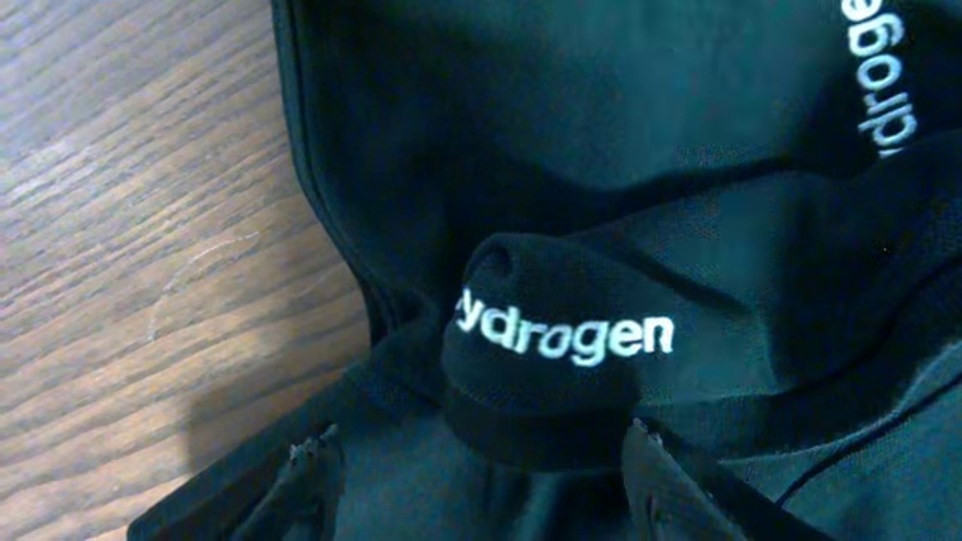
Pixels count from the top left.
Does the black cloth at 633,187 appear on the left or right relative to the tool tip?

right

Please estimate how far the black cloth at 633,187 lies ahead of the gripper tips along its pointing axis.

5.1 cm

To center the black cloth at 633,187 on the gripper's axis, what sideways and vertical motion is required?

right 3.9 cm / up 3.7 cm

